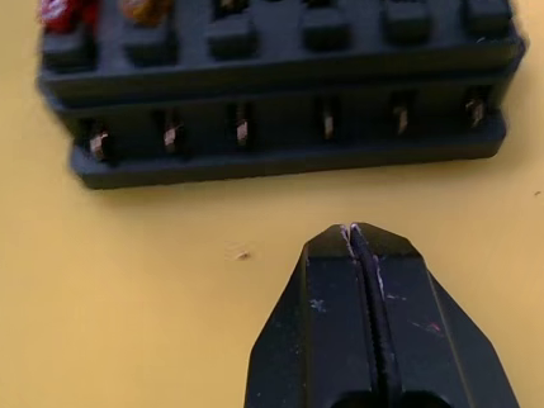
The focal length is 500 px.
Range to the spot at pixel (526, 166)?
About 0.10 m
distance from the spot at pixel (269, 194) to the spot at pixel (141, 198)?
About 0.03 m
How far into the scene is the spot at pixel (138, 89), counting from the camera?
About 0.09 m
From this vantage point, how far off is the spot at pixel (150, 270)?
About 0.10 m
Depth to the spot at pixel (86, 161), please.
About 0.11 m
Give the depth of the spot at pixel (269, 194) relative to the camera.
About 0.11 m
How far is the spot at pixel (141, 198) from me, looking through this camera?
About 0.11 m
